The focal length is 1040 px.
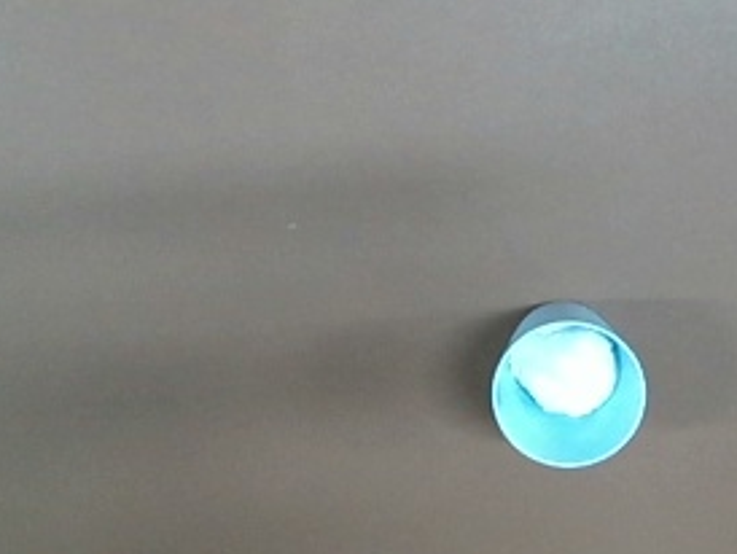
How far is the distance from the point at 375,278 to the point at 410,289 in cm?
2.1

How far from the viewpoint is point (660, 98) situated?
55.1 cm

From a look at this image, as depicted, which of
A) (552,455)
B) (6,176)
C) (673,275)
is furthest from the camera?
(6,176)

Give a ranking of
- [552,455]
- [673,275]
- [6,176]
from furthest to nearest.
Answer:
[6,176], [673,275], [552,455]

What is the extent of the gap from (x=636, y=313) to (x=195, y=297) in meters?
0.25

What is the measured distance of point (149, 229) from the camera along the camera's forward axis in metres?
0.61

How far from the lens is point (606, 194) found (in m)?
0.57

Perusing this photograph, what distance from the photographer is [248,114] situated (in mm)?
588

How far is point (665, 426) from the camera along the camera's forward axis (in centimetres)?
59.2

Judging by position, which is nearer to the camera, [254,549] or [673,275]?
[673,275]

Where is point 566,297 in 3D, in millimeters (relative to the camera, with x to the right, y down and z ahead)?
(113, 11, 584)

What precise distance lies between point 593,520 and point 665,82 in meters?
0.26

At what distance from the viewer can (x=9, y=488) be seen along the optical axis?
661 mm

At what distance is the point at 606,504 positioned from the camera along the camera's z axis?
60.8 cm

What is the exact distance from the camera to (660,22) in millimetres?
542

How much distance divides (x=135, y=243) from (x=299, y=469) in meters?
0.16

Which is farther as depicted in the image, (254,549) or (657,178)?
(254,549)

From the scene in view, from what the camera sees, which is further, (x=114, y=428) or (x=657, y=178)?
(x=114, y=428)

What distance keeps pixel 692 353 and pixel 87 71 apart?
1.227 ft

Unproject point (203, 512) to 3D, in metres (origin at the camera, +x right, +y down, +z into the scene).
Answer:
(-0.097, 0.141, 0.646)

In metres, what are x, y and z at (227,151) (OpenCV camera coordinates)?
(-0.077, -0.070, 0.594)

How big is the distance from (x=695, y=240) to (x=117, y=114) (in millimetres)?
330

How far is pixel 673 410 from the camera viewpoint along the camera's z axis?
0.59 m
